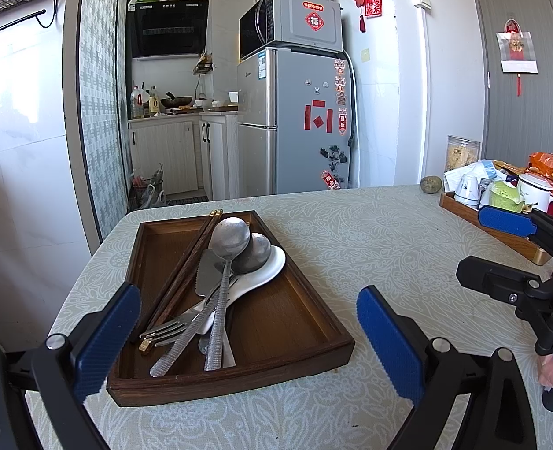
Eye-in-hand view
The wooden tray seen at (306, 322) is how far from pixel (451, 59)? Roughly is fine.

126 cm

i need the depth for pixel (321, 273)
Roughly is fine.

31 cm

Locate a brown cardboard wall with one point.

This photo doesn't show any brown cardboard wall.

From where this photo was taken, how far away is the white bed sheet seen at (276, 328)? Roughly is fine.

I can't answer that: there isn't a white bed sheet in the photo.

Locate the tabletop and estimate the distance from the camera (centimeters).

(336, 235), 40 cm

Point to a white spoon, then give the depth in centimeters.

(270, 265), 28 cm

